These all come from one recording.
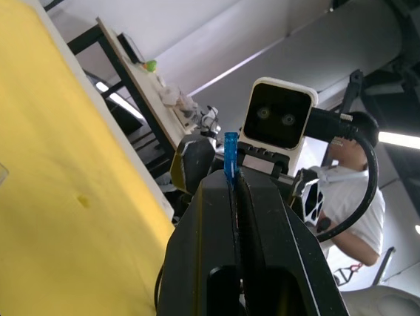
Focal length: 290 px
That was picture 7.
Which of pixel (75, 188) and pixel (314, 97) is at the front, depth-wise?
Pixel (314, 97)
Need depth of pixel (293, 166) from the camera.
Around 21.7 centimeters
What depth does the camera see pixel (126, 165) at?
Around 59.0 centimeters
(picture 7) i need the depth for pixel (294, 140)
Around 21.8 centimeters
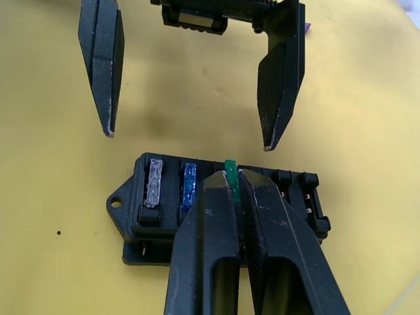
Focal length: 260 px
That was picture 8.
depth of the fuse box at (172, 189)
Around 12.1 centimeters
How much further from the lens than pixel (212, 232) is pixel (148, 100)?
Around 10.2 centimeters
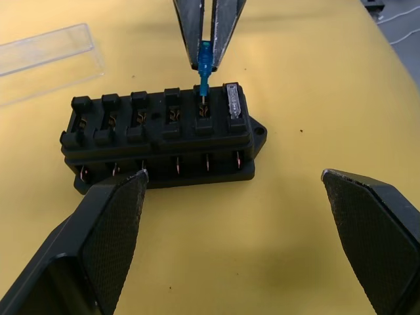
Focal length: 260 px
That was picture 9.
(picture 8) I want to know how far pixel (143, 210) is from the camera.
Around 10.7 centimeters
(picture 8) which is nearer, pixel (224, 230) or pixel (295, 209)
Pixel (224, 230)
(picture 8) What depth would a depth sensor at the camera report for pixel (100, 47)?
Around 10.8 centimeters
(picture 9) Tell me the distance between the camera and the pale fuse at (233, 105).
Around 12.8 centimeters
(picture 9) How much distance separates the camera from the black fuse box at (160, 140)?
Around 12.5 centimeters
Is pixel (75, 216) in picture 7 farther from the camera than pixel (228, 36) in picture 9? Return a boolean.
True
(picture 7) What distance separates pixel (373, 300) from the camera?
Around 32.6 centimeters
